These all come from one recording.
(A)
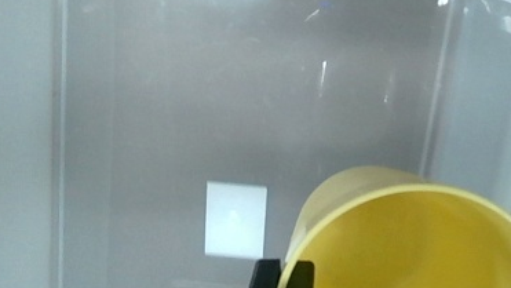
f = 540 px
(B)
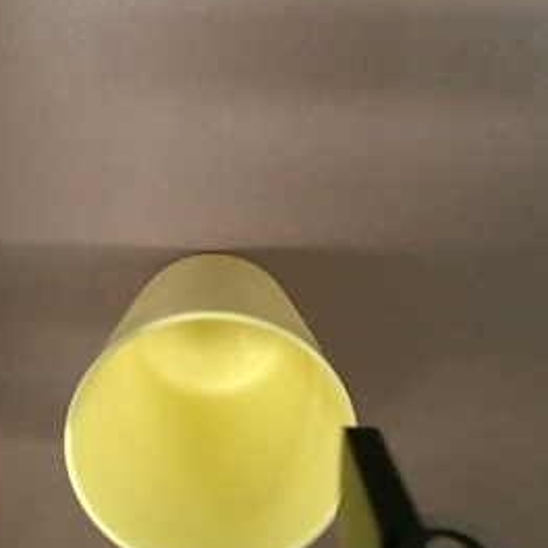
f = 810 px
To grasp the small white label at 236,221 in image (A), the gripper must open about 0.035 m.
